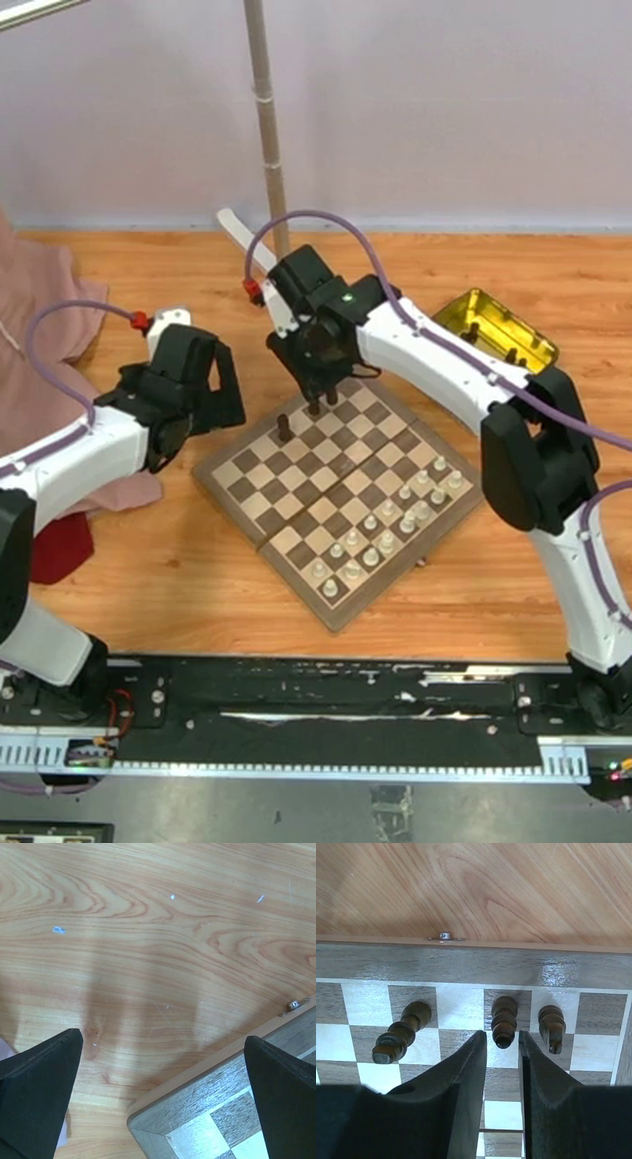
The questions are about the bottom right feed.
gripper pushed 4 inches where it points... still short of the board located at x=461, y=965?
no
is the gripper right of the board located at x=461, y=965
yes
